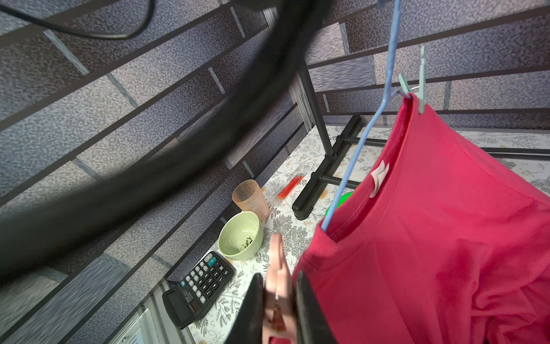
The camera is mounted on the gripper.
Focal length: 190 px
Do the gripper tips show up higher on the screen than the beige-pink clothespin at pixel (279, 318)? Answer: Yes.
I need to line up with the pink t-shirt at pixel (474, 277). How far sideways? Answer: About 0.243 metres to the right, I think.
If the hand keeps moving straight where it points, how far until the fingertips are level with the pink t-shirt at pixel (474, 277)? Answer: Something like 0.099 metres.
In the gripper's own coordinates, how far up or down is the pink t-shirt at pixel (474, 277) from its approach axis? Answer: You'd move 0.126 metres down.
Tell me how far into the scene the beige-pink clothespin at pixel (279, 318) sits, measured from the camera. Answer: Around 0.081 metres.
